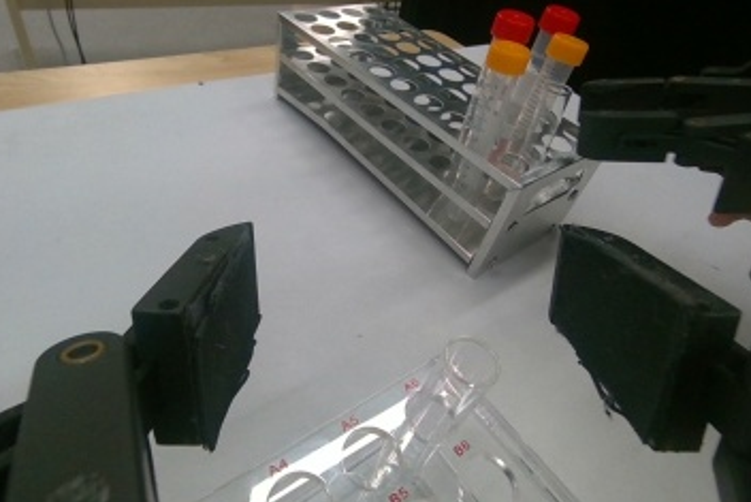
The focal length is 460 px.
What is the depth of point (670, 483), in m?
0.22
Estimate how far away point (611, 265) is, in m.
0.09
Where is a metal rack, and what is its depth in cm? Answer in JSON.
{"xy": [372, 77], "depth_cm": 30.6}
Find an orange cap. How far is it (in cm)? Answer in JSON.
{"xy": [566, 50], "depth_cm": 25.8}
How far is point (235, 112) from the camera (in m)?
0.38
